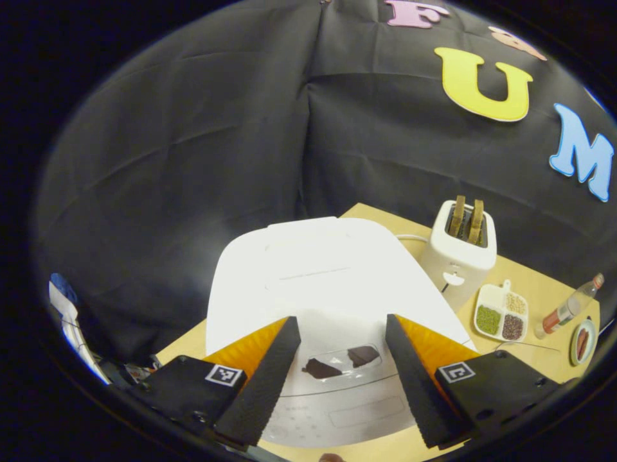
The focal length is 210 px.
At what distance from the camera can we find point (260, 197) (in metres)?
0.853

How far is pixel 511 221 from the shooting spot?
0.450 metres

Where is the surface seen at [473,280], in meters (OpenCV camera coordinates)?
(0.305, 0.106, 0.280)

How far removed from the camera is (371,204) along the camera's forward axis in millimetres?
806

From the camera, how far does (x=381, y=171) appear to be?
70.1 centimetres

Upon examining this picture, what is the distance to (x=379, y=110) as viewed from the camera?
1.874 ft

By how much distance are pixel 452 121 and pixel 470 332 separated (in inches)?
27.02

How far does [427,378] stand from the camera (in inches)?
2.26

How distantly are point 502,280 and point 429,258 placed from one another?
1.131 ft

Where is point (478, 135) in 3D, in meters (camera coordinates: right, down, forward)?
(0.515, -0.357, 0.406)

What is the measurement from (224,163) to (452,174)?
810mm

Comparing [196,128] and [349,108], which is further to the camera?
[349,108]

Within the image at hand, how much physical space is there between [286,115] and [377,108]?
14.29 inches

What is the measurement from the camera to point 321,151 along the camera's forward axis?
81.0 centimetres

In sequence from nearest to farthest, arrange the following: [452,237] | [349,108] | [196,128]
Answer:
[452,237] → [196,128] → [349,108]

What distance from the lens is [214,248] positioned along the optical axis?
2.716 ft

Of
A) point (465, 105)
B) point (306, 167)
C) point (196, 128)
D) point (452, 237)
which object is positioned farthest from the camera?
point (306, 167)

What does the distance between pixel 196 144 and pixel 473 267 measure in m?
0.866

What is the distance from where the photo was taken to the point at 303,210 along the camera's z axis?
1.030 meters

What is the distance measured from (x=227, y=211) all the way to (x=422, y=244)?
29.13 inches

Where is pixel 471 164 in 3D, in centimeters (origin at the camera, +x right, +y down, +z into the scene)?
(51.6, -25.5, 47.5)

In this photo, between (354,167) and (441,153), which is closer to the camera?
(441,153)
